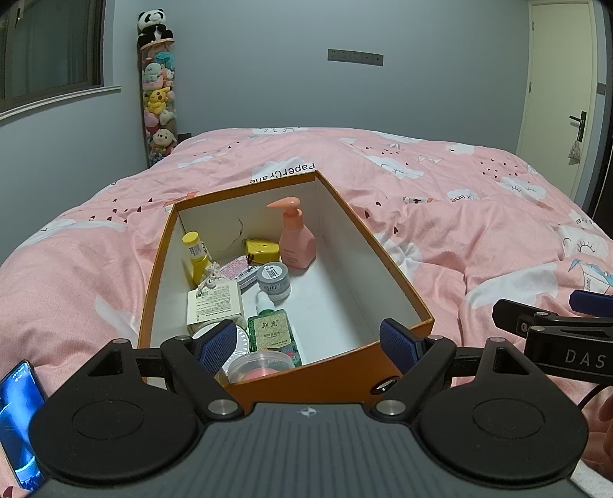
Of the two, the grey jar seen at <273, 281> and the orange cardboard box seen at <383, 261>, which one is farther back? the grey jar
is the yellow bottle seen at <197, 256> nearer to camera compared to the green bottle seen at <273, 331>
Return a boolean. false
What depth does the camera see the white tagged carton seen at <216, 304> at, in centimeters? 31.6 cm
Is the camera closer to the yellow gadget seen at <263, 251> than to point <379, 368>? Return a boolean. false
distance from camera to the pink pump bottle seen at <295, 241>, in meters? 0.370 m
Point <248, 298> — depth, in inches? 13.9 in
